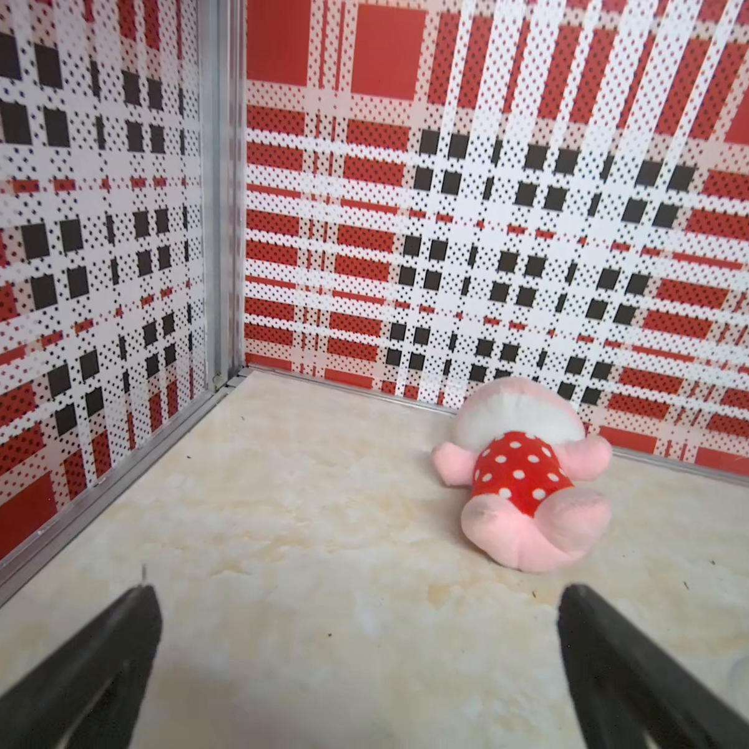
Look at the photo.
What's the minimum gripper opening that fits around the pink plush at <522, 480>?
15.2 centimetres
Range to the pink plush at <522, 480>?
30.5 centimetres
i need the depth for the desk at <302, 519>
32.9 centimetres
